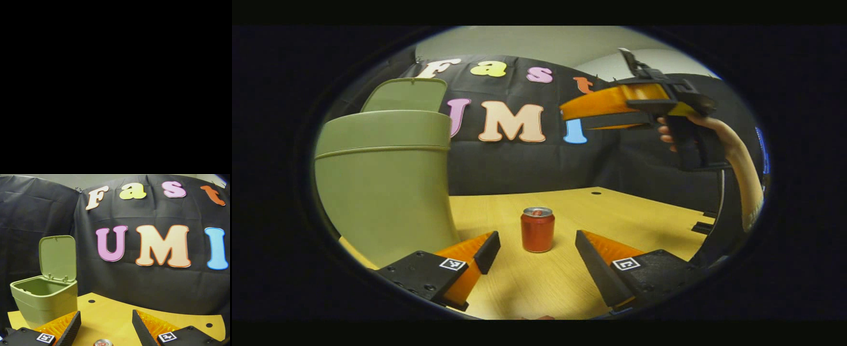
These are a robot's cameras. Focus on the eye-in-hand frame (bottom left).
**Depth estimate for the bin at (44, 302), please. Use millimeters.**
I'd say 187 millimeters.

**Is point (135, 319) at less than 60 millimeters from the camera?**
no

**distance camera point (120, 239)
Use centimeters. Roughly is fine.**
I'd estimate 77 centimeters.

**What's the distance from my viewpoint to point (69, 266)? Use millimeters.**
About 343 millimeters from the camera.

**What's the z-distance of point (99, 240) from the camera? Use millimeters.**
It's about 883 millimeters away.

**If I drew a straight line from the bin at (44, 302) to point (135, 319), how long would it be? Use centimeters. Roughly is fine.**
20 centimeters or so.

